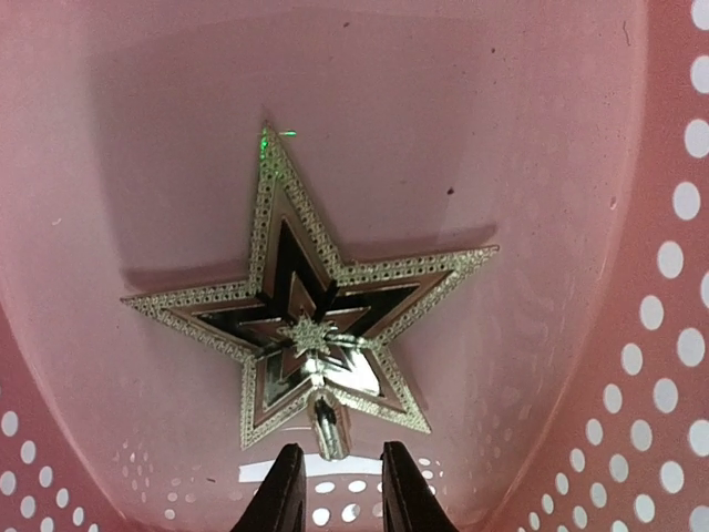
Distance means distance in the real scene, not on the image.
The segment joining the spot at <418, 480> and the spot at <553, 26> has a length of 10.6 cm.
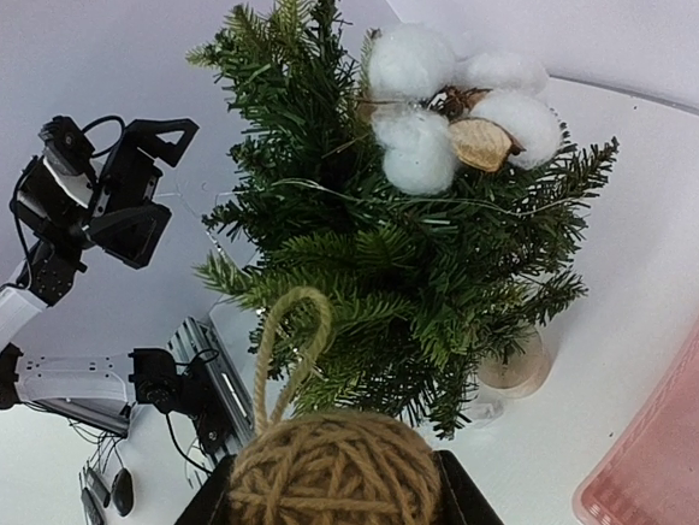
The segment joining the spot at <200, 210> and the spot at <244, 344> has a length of 25.5 cm.
